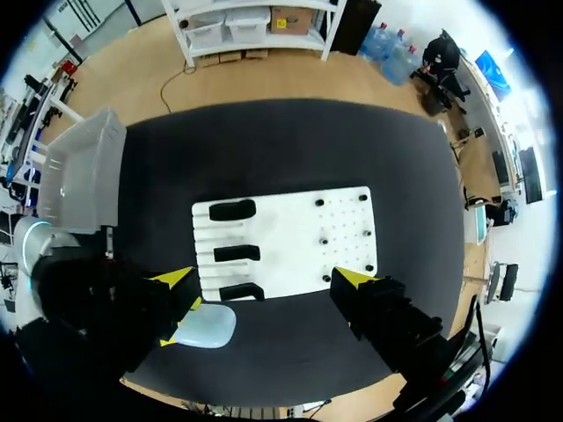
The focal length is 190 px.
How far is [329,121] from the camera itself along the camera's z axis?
31.3cm

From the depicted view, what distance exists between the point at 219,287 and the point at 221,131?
10.34 inches

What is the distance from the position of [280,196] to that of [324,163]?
0.096m

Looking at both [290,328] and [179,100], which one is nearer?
[290,328]

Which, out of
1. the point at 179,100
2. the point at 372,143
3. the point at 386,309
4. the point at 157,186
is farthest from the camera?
the point at 179,100

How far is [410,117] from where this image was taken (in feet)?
1.068

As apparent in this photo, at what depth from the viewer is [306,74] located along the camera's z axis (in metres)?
1.181

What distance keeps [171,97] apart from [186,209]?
136.2cm

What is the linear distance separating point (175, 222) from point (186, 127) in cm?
17.6

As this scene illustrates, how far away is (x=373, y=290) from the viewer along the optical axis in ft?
0.220

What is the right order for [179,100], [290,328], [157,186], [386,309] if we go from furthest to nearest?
[179,100] > [157,186] > [290,328] > [386,309]

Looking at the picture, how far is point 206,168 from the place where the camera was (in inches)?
11.62

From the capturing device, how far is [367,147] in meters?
0.309

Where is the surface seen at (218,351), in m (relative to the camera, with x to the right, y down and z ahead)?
(-0.096, 0.268, 0.253)

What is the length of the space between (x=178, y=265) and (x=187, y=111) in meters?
0.290

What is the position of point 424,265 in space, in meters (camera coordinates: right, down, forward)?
(0.332, 0.129, 0.284)

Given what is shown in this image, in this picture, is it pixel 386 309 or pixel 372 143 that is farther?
pixel 372 143

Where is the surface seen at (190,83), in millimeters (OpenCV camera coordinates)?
(-637, -966, 1146)

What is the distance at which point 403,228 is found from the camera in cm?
29.3

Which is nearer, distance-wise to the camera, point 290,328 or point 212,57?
point 290,328

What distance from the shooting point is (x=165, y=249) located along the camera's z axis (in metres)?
0.276

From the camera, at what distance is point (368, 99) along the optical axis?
1.177 m

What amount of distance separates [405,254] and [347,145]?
0.790 feet
